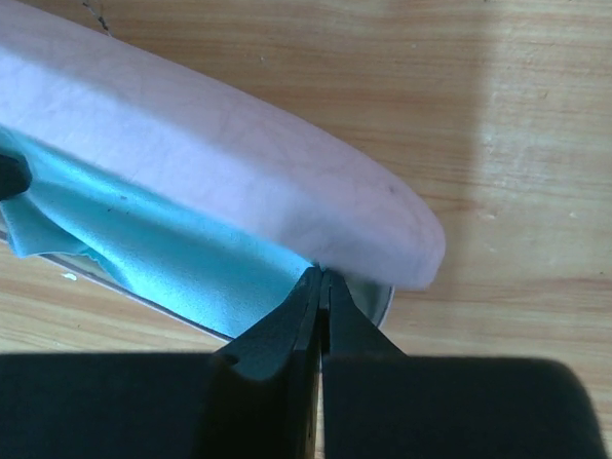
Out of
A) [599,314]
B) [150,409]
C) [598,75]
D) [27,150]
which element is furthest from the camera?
[27,150]

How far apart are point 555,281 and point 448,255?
3.5 cm

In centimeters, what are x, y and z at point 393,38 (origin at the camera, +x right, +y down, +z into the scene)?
(2.5, -5.5, 12.4)

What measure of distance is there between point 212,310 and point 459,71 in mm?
115

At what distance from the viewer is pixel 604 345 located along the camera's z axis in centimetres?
13.9

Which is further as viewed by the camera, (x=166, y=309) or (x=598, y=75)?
(x=166, y=309)

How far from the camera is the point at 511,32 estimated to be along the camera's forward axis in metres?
0.115

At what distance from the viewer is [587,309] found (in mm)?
136

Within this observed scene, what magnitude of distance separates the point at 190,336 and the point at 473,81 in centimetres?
14.5

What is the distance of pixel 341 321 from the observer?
96 mm

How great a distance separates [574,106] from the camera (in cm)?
11.7

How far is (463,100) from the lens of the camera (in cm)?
12.5

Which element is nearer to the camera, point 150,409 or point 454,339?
point 150,409

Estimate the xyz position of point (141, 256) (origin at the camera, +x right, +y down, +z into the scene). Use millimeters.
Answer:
(-59, 10, 163)

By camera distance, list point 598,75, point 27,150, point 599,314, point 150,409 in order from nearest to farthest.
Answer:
point 150,409 → point 598,75 → point 599,314 → point 27,150

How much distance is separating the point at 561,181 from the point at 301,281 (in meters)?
0.082

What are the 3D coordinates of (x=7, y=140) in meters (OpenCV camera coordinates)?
(-0.099, -0.030, 0.154)

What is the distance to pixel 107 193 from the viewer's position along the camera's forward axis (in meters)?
0.162

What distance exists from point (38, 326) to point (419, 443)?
0.745ft

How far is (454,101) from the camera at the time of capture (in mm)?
126

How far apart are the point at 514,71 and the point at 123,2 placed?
0.123 m

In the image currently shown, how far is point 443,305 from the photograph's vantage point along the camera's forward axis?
0.494 feet

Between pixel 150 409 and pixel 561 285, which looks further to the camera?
pixel 561 285
